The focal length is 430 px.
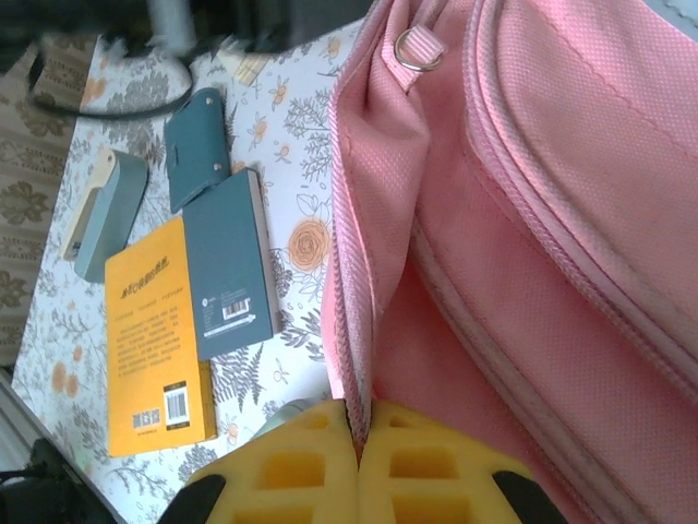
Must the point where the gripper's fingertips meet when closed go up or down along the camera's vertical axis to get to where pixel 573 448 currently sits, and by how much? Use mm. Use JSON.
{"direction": "down", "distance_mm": 21}

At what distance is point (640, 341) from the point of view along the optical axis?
12.8 centimetres

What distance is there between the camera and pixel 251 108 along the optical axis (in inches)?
15.52

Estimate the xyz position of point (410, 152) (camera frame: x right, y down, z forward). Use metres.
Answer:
(0.015, -0.028, 0.109)

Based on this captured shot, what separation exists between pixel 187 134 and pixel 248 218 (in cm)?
12.9

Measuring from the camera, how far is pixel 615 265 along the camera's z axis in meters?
0.13

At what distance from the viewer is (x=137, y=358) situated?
418 mm

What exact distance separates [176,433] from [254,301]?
0.15 m

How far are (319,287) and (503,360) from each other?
0.20 metres

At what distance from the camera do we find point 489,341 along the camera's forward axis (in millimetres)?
140

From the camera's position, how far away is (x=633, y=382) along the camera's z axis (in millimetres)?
130

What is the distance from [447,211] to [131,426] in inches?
15.81

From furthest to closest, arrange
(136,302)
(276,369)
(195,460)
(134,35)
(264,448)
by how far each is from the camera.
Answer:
(136,302)
(195,460)
(276,369)
(134,35)
(264,448)

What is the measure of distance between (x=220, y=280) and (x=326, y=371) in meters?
0.13

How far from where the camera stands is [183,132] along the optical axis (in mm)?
418

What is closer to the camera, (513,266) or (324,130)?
(513,266)

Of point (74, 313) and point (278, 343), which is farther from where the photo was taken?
point (74, 313)

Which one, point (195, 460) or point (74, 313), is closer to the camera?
point (195, 460)

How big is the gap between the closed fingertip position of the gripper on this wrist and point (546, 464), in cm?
7.8

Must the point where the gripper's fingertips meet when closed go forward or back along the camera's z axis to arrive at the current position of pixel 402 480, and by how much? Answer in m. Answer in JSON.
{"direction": "back", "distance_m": 0.033}

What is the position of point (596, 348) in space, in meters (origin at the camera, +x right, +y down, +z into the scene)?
(0.077, 0.027, 0.133)

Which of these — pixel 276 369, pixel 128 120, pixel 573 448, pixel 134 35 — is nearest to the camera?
pixel 573 448

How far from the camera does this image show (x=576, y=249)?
13.3 cm

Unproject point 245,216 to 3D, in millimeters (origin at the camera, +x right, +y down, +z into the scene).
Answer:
(-89, -38, 357)

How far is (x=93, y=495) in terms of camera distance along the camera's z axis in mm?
454

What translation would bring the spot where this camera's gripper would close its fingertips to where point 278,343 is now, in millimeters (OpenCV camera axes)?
(-59, 28, 241)

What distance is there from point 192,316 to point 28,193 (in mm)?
482
